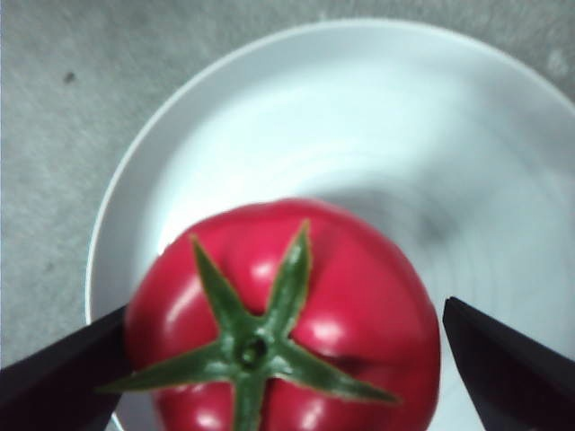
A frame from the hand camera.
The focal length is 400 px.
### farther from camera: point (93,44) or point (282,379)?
It would be point (93,44).

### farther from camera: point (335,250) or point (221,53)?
It would be point (221,53).

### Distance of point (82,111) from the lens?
Point (82,111) sits about 161 mm away.

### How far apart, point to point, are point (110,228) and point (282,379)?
93 mm or so.

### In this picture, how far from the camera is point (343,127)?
Maybe 149 mm.

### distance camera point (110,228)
Looks like 144 mm.

